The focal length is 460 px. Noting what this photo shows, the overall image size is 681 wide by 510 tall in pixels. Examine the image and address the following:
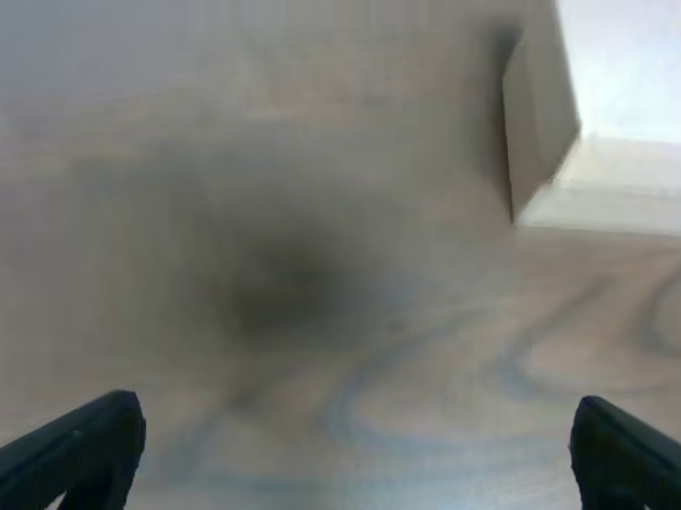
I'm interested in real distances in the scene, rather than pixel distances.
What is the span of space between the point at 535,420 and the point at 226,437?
0.595ft

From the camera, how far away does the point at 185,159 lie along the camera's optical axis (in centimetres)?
34.0

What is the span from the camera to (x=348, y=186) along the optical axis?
13.04 inches

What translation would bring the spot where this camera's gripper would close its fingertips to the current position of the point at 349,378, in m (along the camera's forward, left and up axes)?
(0.183, -0.004, -0.041)

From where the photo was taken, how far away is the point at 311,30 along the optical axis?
39.0 cm

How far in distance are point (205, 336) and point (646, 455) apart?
257mm

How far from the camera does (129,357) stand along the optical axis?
0.28m

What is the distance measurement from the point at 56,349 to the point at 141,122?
174 millimetres

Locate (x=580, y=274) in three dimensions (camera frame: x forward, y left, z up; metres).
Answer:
(0.304, -0.162, -0.013)

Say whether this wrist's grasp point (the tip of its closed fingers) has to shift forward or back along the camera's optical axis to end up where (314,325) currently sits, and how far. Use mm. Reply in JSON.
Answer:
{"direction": "forward", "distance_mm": 196}

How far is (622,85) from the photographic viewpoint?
0.751ft

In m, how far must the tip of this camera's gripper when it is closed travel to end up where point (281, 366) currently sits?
0.19

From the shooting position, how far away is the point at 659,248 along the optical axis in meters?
0.31

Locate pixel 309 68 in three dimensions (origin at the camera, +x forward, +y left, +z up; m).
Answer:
(0.374, 0.025, 0.151)

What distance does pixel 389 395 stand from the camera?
274 millimetres

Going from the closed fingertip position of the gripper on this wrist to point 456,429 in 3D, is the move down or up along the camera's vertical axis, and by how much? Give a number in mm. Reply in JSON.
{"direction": "down", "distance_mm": 69}

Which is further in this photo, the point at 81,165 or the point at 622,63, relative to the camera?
the point at 81,165

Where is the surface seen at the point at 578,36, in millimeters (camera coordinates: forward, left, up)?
(242, -128, 118)

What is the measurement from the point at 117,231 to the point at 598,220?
325 millimetres

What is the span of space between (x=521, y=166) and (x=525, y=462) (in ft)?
0.61

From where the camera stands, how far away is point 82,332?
11.41 inches

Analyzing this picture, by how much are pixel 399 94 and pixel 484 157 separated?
0.09 m

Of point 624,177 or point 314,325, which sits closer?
point 624,177

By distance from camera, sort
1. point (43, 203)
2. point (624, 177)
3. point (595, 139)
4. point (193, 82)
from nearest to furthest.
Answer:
1. point (595, 139)
2. point (624, 177)
3. point (43, 203)
4. point (193, 82)

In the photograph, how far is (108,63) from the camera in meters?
0.38

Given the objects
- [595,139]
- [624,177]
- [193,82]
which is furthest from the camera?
[193,82]

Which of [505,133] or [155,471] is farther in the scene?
[505,133]
